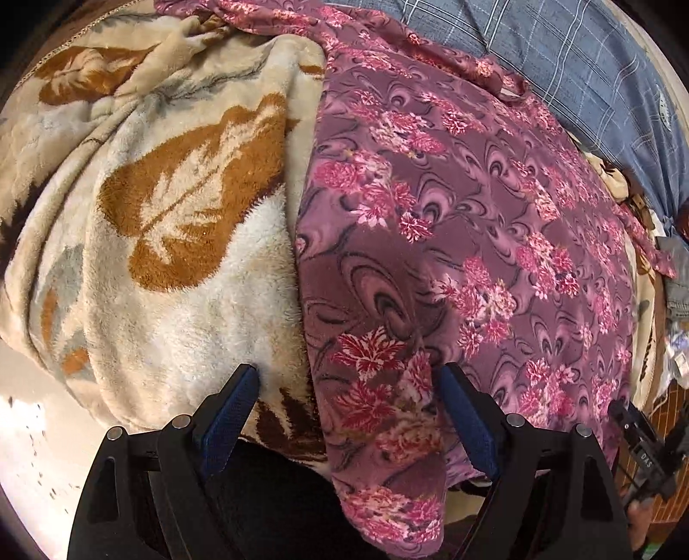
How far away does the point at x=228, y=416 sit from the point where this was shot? approximately 8 centimeters
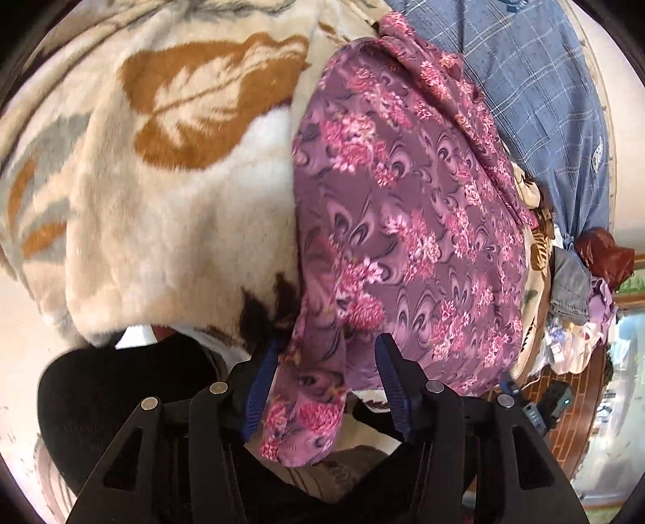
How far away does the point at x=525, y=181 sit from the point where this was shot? approximately 50 centimeters
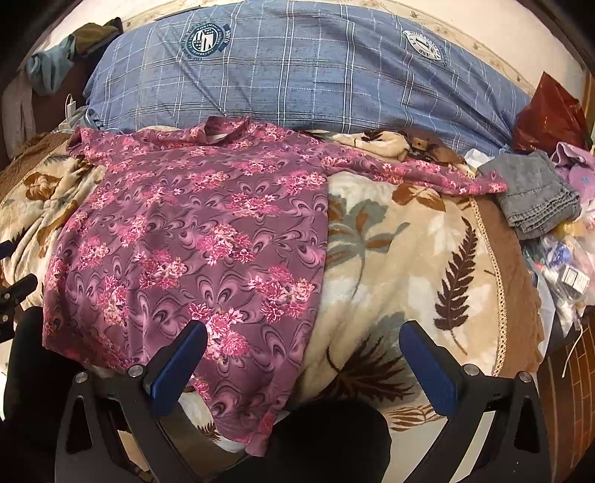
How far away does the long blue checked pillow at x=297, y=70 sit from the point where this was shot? approximately 41 centimeters
